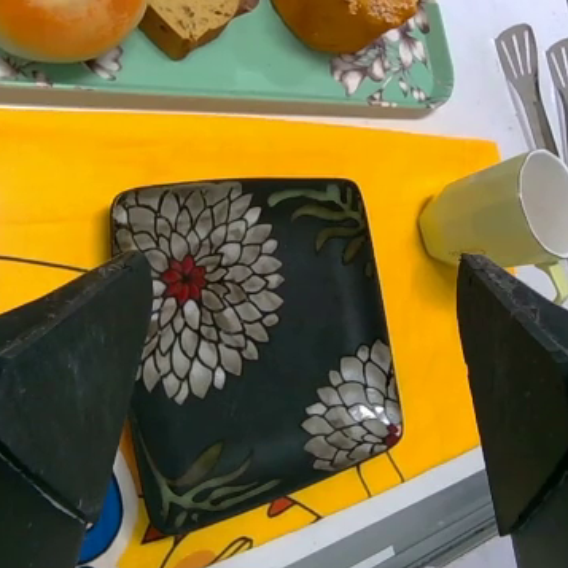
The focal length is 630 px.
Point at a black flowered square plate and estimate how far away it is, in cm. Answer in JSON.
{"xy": [266, 393], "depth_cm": 39.5}
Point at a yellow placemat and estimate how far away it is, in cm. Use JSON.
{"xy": [54, 166], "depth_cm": 35.3}
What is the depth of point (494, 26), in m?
0.674
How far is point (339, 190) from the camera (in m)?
0.448
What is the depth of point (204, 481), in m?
0.352
